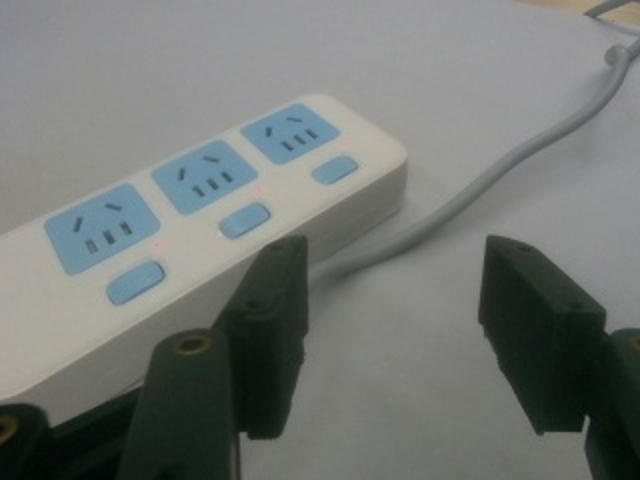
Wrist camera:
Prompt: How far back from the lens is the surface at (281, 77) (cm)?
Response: 28.2 cm.

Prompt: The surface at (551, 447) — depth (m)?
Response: 0.129 m.

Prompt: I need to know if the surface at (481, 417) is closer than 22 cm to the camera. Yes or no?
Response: Yes.

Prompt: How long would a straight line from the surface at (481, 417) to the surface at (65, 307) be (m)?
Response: 0.139 m.

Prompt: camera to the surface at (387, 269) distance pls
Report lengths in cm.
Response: 17.8 cm.

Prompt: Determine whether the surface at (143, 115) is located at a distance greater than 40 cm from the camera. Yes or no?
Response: No.

